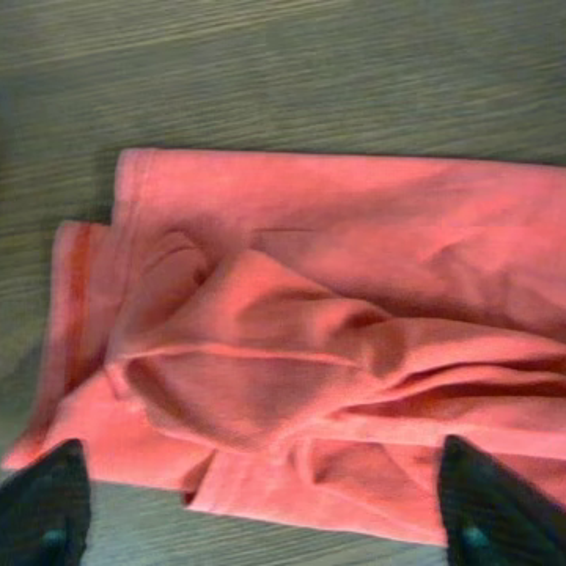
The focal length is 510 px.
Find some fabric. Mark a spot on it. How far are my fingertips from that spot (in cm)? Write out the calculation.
Where the fingertips would meet: at (262, 464), depth: about 9.5 cm
Fabric: at (326, 308), depth: about 19.4 cm
Forward = object depth - fingertip depth = 19.4 - 9.5 = 9.9 cm
Right of the fingertips: about 2.3 cm
Down from the fingertips: about -2.4 cm
Total distance = sqrt(forward^2 + right^2 + down^2) = sqrt(9.9^2 + 2.3^2 + (-2.4)^2) = 10.4 cm
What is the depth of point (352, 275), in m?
0.222
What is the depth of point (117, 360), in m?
0.185
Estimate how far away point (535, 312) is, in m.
0.222
